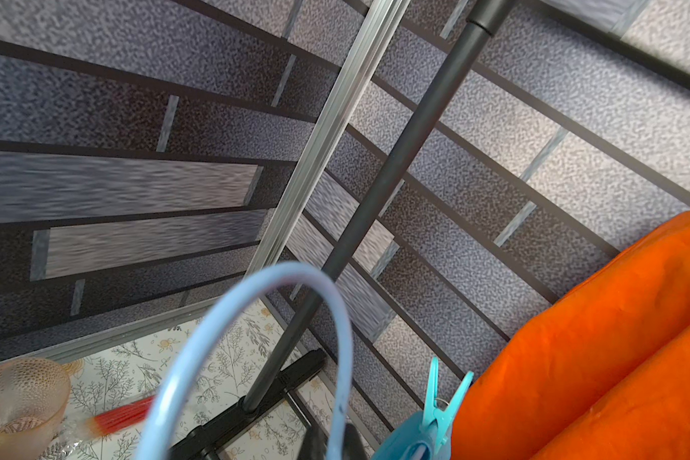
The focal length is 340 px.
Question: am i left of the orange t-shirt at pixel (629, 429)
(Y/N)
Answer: Y

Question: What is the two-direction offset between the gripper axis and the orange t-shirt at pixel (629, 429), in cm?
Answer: right 24.0 centimetres and down 15.5 centimetres

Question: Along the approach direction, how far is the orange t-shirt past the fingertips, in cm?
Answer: 11.6 centimetres

